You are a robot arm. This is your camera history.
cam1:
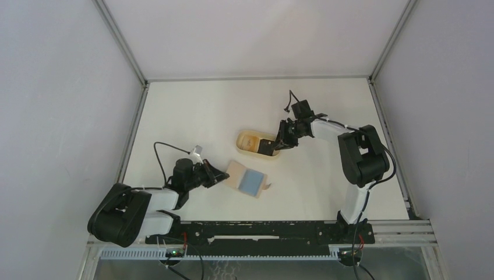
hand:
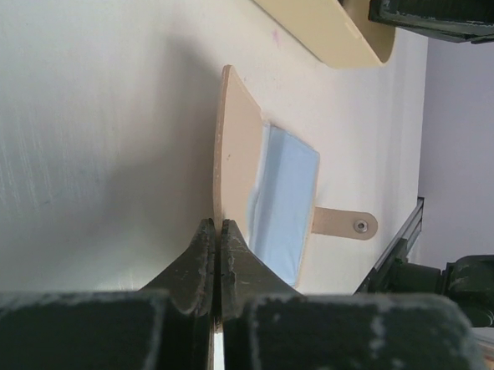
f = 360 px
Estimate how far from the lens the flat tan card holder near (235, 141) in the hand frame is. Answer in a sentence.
It's roughly 160 millimetres from the lens.
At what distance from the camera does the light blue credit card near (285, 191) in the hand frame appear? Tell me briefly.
Depth: 232 millimetres.
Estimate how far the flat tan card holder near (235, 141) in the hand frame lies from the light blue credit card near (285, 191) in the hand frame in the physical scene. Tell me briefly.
Somewhere around 81 millimetres.
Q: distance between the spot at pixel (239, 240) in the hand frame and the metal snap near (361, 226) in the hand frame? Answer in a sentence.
They're about 166 millimetres apart.
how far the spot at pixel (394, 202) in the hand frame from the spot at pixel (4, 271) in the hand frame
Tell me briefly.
approx 550 millimetres
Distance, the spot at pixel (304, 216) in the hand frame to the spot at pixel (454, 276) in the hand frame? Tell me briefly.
~330 millimetres
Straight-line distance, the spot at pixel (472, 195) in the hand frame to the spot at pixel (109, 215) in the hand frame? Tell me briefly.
Roughly 782 millimetres.
